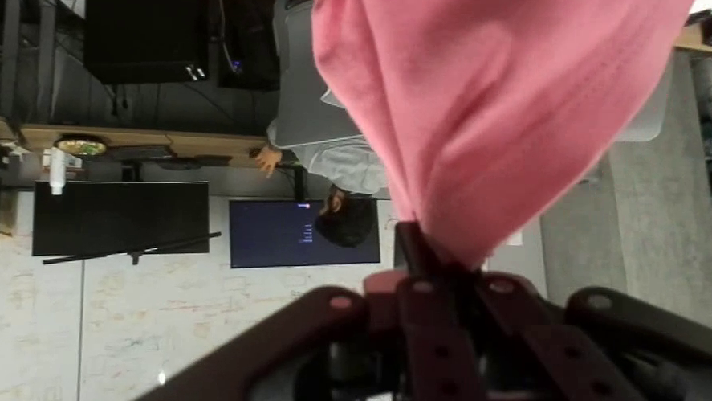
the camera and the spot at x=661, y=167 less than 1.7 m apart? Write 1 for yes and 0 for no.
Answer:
0
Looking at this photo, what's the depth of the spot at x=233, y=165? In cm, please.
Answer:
327.3 cm
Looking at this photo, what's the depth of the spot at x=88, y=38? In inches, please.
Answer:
93.2 in
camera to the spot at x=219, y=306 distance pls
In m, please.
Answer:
3.248 m
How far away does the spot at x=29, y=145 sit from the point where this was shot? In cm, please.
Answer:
269.8 cm
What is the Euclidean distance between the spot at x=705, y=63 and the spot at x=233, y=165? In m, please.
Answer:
3.210 m
